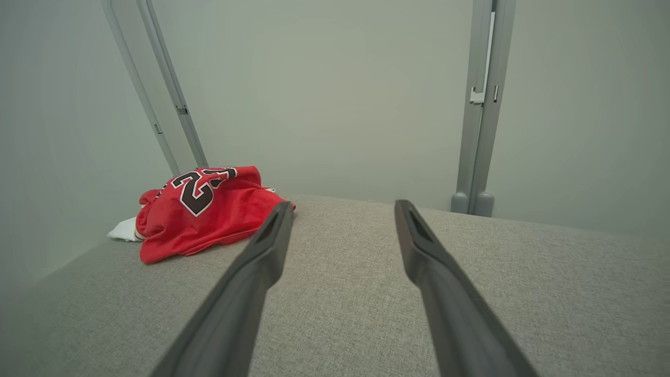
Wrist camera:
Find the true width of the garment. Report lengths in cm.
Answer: 10.6cm
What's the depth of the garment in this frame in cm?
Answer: 33.7cm
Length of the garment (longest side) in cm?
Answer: 20.4cm
